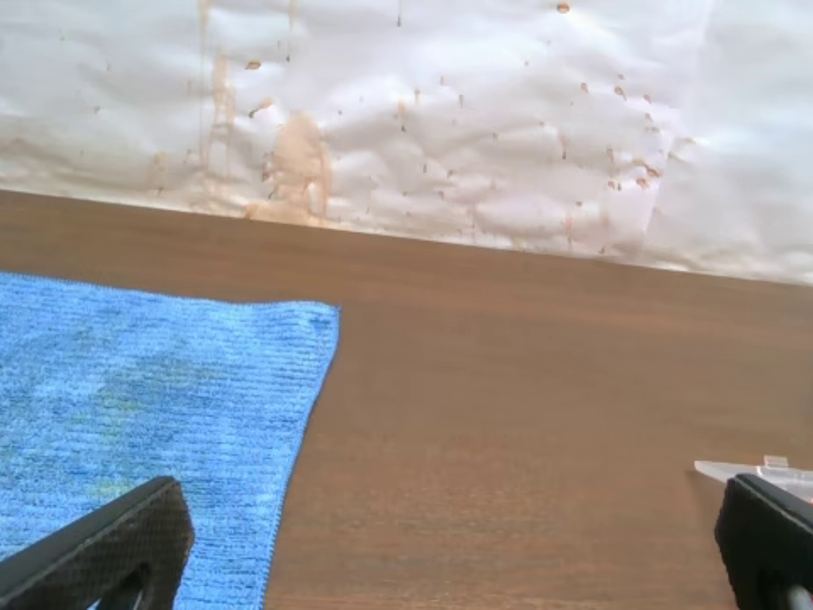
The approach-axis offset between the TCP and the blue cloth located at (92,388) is 7.6 inches.
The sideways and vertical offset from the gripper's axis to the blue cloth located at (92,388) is 9.0 inches left and 4.8 inches down.
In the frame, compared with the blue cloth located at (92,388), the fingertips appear lower.
